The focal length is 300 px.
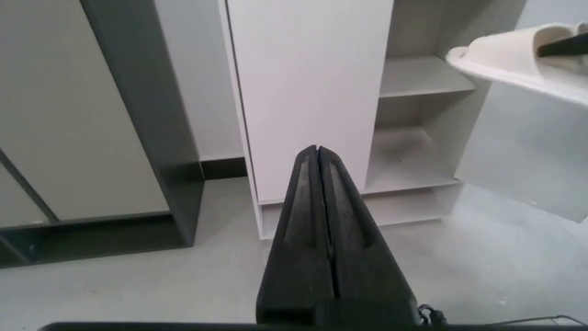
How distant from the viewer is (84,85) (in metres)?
0.457

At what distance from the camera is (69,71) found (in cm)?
44.2

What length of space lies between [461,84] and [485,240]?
0.393 m

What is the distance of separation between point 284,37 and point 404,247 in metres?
0.551

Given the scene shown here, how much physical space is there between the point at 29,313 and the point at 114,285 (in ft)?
0.536

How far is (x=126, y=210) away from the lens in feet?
2.048

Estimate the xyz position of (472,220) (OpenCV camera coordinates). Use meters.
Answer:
(0.469, 0.134, 0.778)

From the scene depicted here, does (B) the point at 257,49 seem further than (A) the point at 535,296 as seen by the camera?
No

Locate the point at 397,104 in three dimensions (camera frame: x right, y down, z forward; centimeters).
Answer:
(28.8, -17.8, 82.6)

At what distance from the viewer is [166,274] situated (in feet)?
2.242

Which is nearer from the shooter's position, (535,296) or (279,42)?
(279,42)

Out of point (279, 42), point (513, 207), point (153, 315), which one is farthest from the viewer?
point (513, 207)

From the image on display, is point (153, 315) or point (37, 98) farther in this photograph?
point (153, 315)

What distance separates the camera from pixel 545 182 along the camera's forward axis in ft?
1.880

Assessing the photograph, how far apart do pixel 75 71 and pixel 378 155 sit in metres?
0.639

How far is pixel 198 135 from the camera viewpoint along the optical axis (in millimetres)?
845

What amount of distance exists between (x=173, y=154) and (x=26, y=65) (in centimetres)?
29.3

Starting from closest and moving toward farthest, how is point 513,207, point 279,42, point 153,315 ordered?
point 279,42 < point 153,315 < point 513,207

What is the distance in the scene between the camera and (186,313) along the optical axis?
61.0cm

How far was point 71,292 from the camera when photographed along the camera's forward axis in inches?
25.82

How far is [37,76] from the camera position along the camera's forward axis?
441mm

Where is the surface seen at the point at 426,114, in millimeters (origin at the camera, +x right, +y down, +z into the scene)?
(360, -147, 806)

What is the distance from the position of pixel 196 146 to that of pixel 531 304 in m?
0.870
